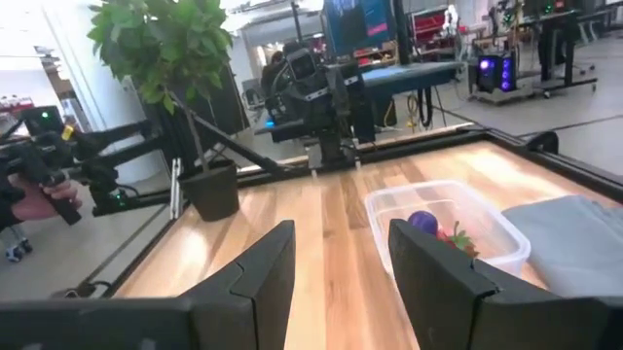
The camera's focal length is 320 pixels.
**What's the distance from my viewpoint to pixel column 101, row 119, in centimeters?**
383.4 cm, roughly.

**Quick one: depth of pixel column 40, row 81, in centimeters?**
Its depth is about 365.6 cm.

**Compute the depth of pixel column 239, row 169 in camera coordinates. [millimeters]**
857 mm.

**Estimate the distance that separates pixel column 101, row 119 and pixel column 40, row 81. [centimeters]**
Around 74.8 cm, point to point.

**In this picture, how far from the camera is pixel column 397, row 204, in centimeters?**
Roughly 41.0 cm from the viewpoint.

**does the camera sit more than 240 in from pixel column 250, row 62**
No.

